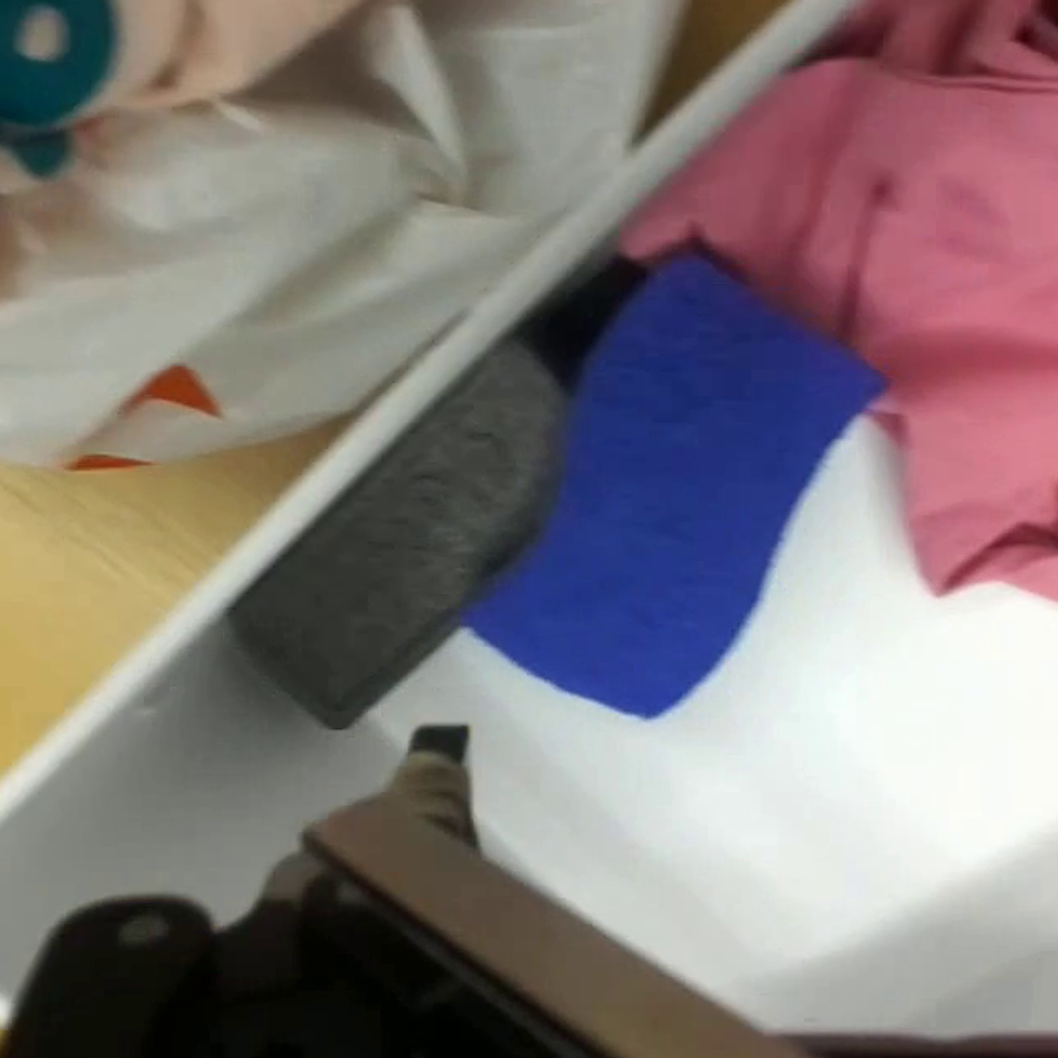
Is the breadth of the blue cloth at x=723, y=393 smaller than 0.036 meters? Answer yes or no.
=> no
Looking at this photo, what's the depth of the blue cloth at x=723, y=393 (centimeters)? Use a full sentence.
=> The depth of the blue cloth at x=723, y=393 is 30.6 centimeters.
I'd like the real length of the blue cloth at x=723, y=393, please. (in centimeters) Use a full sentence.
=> Judging from the image, the blue cloth at x=723, y=393 is about 12.2 centimeters long.
